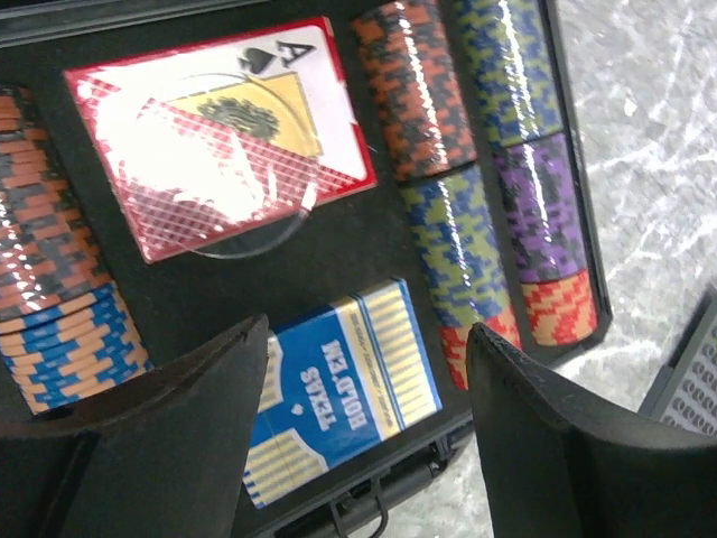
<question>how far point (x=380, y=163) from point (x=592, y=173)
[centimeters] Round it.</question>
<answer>19 centimeters</answer>
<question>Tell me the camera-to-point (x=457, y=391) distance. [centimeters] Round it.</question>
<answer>23 centimeters</answer>
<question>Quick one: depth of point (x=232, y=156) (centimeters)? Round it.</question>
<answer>17 centimeters</answer>
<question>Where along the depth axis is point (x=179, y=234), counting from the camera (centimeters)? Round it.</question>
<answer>17 centimeters</answer>
